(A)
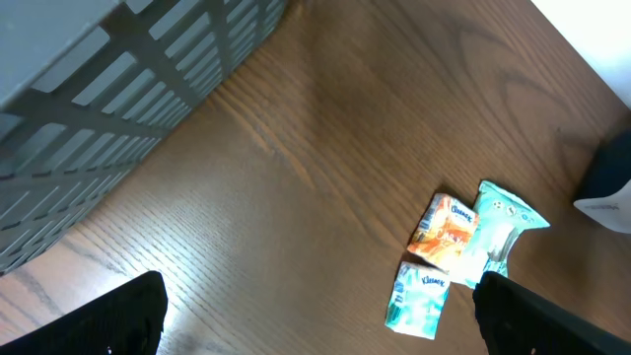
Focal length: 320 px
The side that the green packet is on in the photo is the right.
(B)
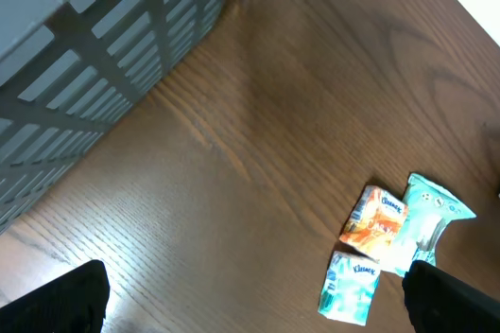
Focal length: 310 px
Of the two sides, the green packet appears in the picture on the right.
